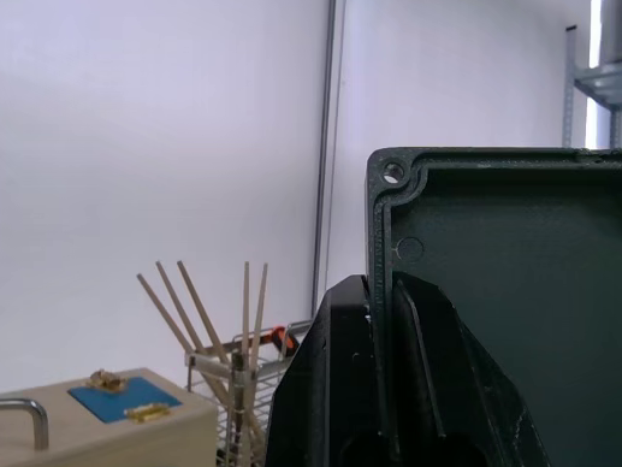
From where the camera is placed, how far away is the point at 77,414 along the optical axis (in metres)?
0.33

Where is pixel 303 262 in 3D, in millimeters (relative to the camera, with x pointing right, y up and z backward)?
(-14, -61, -982)

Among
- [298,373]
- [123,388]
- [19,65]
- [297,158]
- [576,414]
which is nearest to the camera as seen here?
[298,373]

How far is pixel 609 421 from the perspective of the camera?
100 millimetres

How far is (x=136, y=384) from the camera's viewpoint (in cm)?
39.6

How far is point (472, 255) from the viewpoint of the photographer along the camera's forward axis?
0.347ft

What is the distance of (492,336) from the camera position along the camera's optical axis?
0.339ft

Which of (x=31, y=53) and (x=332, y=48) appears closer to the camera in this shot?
(x=31, y=53)

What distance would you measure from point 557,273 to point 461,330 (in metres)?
0.05

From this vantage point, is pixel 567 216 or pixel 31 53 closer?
pixel 567 216

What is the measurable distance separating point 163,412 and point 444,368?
321 mm

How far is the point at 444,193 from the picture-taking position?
108mm

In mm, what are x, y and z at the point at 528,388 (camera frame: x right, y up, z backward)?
(48, -34, -101)

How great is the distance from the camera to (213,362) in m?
0.42

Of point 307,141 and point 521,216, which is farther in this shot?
point 307,141

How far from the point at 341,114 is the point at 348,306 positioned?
3.263 feet

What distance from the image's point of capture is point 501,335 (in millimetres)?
103

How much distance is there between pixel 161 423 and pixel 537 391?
28.4 centimetres

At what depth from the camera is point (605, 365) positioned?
0.10 metres

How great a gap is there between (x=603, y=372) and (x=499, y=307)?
0.03 m

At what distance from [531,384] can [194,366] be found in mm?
386

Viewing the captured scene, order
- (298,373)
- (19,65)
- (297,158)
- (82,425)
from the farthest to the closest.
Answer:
(297,158)
(19,65)
(82,425)
(298,373)

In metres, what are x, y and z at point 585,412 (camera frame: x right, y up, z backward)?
(0.061, -0.040, -0.100)
